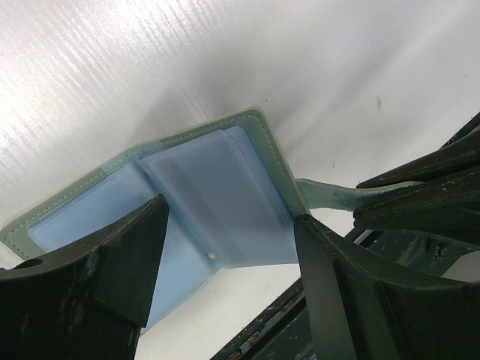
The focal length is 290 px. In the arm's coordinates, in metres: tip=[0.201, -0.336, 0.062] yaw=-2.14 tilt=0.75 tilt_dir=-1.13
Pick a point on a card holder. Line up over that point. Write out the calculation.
Card holder: pixel (217, 187)
Spot straight below the gripper: (223, 216)
Gap right in the picture ≈ -0.004 m
Gap up in the picture ≈ 0.018 m
Picture right, in the arm's axes = (cos(yaw), sin(yaw)) = (cos(-2.14), sin(-2.14)) = (-0.539, -0.842)
Picture up, in the arm's axes = (-sin(yaw), cos(yaw)) = (0.842, -0.539)
Move = gap right × picture right + gap up × picture up = -0.004 × (-0.539, -0.842) + 0.018 × (0.842, -0.539) = (0.017, -0.006) m
New position = tip + move = (0.201, -0.336) + (0.017, -0.006) = (0.218, -0.342) m
Distance to move = √(0.017² + (-0.006)²) = 0.018 m
Lined up before moving (within 0.02 m)? 0.018 < 0.02, so yes
